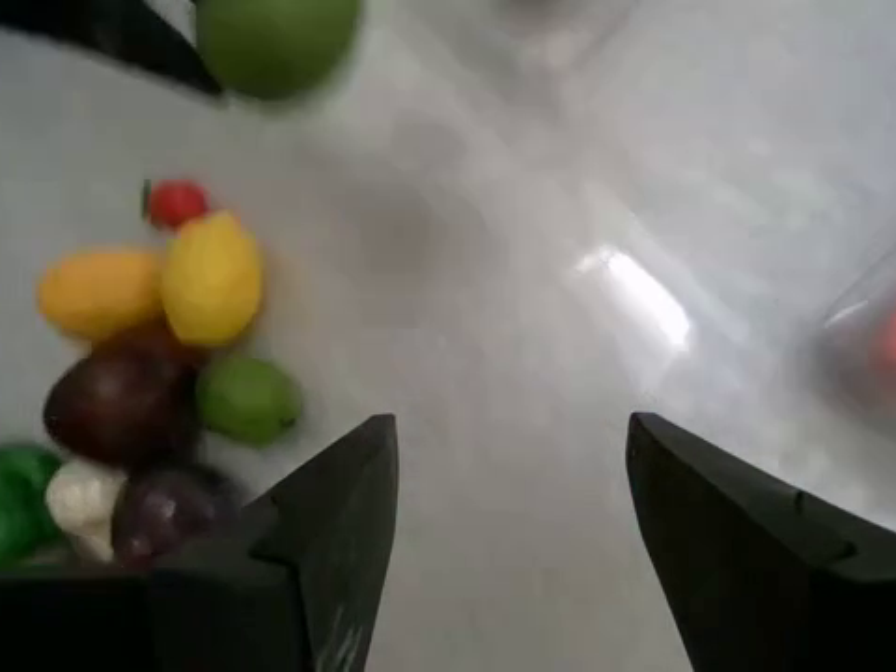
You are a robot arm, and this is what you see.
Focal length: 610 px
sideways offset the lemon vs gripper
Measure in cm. left: 13.4cm
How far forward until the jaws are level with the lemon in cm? 19.9cm
